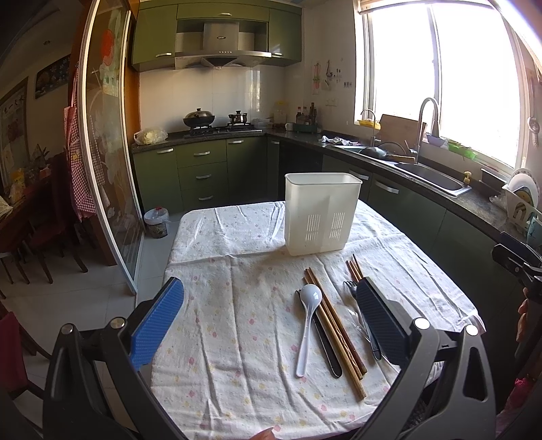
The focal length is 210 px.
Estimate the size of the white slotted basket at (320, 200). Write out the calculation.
True size ≈ 16.2 cm
Opposite edges: (323, 172), (323, 251)
Apparent size = 251 − 172 = 79 px
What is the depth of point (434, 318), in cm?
25.4
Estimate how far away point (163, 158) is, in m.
1.611
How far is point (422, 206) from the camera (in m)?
0.652
